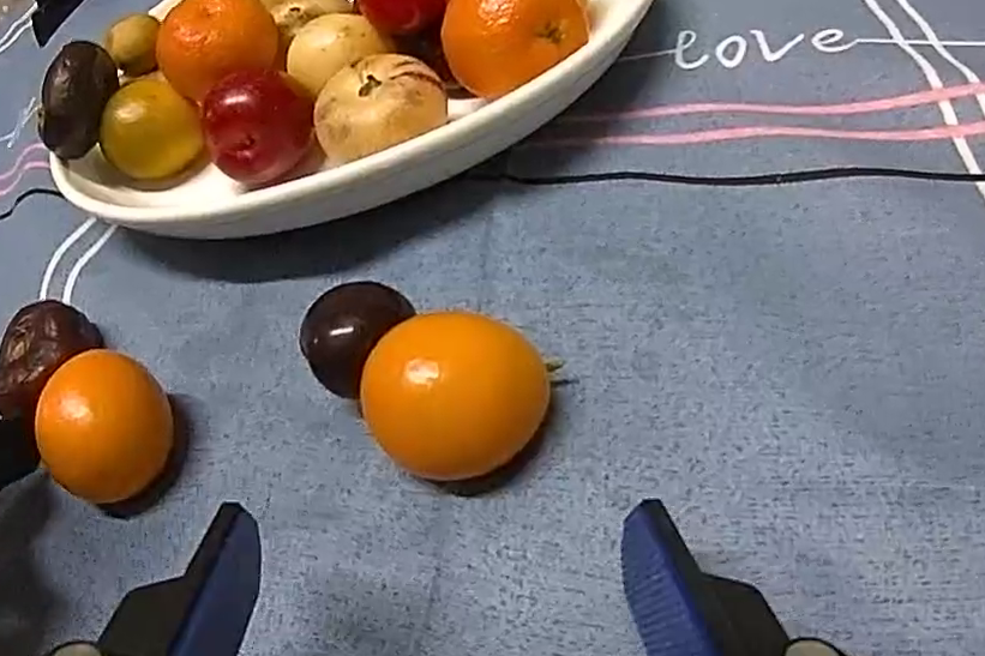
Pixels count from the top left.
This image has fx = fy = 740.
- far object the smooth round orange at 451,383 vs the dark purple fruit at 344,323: dark purple fruit
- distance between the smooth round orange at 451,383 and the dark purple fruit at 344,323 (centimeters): 3.8
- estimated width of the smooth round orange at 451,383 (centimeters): 3.9
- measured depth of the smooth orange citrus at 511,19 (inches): 8.0
